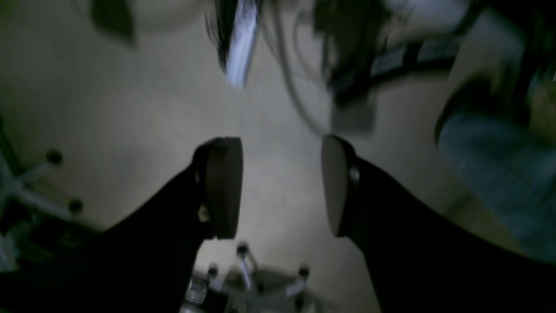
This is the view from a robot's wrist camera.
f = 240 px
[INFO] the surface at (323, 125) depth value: 258 millimeters
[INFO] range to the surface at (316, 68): 228 millimeters
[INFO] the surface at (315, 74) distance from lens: 232 millimeters
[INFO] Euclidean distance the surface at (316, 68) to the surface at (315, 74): 6 millimeters
